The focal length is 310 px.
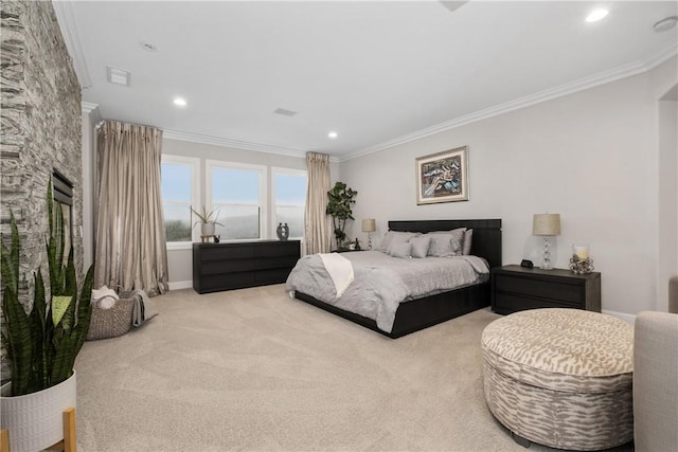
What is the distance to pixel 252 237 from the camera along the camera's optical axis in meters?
5.92

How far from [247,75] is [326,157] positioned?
140 inches

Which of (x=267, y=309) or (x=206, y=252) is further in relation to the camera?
(x=206, y=252)

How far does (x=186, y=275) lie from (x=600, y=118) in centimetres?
595

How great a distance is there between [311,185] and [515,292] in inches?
166

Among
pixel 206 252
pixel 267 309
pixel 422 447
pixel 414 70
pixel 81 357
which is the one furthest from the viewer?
pixel 206 252

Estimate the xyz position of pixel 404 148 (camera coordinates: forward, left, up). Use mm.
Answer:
(5438, -1143, 1357)

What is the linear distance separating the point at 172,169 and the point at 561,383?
5512mm

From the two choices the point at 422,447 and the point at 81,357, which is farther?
the point at 81,357

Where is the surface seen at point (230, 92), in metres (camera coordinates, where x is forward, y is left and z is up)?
(3.58, 1.25, 1.54)

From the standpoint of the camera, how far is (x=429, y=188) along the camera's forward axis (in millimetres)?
4988

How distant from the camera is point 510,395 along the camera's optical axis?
5.06ft

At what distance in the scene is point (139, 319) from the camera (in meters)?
3.20

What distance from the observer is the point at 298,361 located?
96.0 inches

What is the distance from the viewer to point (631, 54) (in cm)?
282

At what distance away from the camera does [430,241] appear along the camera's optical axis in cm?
425

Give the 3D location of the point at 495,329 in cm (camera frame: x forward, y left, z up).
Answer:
(182, -92, -61)

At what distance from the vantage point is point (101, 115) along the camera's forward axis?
168 inches

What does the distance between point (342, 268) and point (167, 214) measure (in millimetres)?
3266

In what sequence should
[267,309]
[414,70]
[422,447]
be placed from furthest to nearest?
[267,309]
[414,70]
[422,447]

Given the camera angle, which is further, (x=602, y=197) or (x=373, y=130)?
(x=373, y=130)

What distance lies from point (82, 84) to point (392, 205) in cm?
457

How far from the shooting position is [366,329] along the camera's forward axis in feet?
10.4
